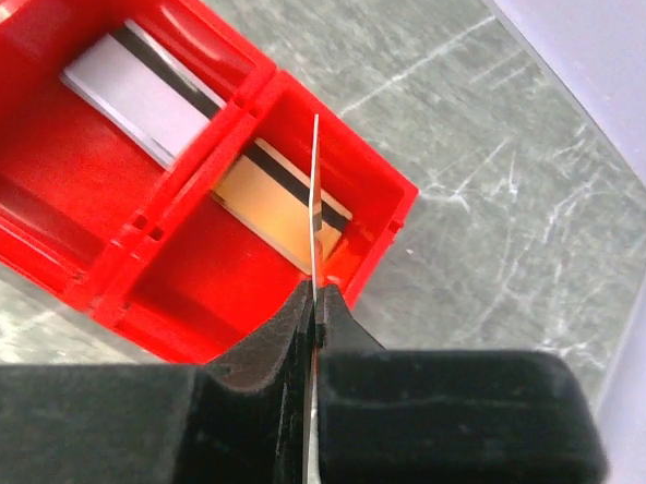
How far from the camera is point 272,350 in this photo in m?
0.09

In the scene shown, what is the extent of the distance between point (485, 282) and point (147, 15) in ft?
1.13

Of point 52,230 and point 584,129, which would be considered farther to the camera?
point 584,129

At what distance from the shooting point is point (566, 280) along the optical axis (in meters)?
0.44

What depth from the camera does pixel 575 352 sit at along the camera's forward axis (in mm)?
432

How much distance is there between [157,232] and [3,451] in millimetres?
205

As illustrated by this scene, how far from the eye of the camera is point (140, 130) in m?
0.28

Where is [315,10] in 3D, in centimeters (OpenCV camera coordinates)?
(-0.6, -19.8, 36.2)

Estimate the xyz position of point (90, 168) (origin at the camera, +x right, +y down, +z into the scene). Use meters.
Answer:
(-0.153, -0.048, 0.284)

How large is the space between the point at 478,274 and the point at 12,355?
14.17 inches

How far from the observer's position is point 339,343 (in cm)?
8.9

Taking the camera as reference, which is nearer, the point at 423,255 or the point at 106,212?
the point at 106,212

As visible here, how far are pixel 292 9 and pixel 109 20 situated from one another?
147 millimetres

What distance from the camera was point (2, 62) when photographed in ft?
0.73

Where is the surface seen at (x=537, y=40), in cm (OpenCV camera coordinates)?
(23.4, -21.9, 45.4)

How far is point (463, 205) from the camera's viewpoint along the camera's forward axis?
1.306 feet

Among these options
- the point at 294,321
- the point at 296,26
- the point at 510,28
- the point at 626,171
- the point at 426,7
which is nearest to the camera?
the point at 294,321

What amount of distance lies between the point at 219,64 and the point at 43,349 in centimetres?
20.8

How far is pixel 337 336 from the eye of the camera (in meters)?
0.09

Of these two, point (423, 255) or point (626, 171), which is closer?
point (423, 255)

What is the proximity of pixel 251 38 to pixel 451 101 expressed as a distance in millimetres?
194

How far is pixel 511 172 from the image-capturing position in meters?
0.42

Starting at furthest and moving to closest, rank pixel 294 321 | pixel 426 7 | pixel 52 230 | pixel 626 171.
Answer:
pixel 626 171 > pixel 426 7 > pixel 52 230 > pixel 294 321
